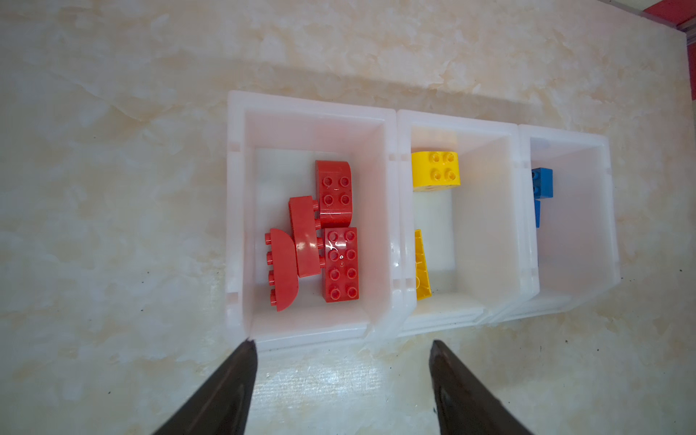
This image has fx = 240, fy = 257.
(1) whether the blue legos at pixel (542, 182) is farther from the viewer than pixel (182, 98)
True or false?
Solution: true
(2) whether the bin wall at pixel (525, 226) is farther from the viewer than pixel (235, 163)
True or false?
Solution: true
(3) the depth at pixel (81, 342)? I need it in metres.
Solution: 0.191
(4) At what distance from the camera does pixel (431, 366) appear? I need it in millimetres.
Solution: 94
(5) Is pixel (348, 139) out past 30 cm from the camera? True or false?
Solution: false
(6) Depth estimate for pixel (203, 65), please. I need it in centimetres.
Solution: 22.8
